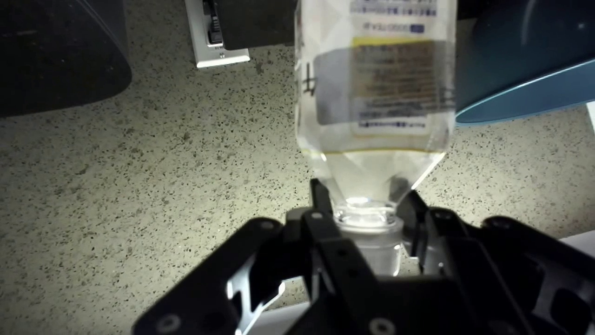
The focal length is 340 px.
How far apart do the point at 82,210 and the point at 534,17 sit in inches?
19.86

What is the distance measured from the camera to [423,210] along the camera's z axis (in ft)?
0.443

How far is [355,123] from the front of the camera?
13.7 centimetres

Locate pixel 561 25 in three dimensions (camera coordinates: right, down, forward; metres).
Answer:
(0.204, -0.111, 0.266)

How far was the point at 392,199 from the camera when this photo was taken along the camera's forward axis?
150 millimetres

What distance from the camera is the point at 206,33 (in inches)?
17.60

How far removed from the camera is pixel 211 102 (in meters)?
0.443

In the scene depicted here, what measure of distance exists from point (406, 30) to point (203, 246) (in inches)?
14.12

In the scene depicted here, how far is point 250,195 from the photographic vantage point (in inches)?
17.03

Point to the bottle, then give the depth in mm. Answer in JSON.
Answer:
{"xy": [375, 139], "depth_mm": 136}

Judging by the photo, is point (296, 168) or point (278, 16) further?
point (296, 168)

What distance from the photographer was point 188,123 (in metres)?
0.436

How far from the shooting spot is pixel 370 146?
0.137m

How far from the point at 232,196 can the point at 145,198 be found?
10.4cm

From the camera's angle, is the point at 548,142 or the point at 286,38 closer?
the point at 286,38

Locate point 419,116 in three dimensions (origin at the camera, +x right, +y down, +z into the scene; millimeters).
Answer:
(47, -20, 134)

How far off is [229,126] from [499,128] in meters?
0.382

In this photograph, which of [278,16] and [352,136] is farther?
[278,16]
